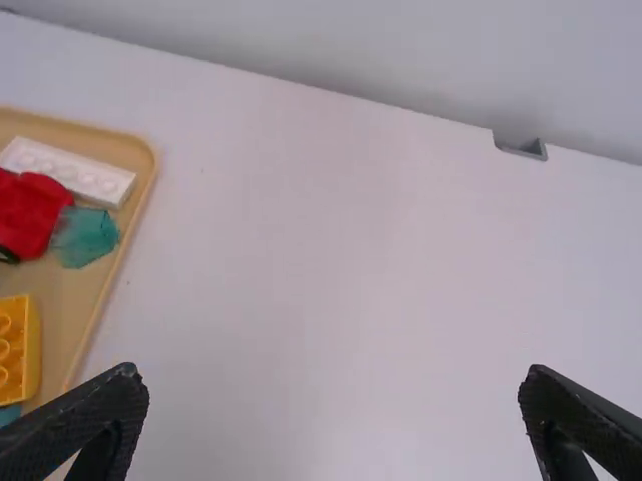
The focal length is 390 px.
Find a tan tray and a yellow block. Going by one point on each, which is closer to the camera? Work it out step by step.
Tan tray: at (85, 302), depth ≈ 26.9 cm
Yellow block: at (18, 349), depth ≈ 22.9 cm
Comparison: 22.9 < 26.9
Closer to the camera: yellow block
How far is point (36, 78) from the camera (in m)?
0.354
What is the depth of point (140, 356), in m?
0.261
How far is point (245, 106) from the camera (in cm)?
38.9
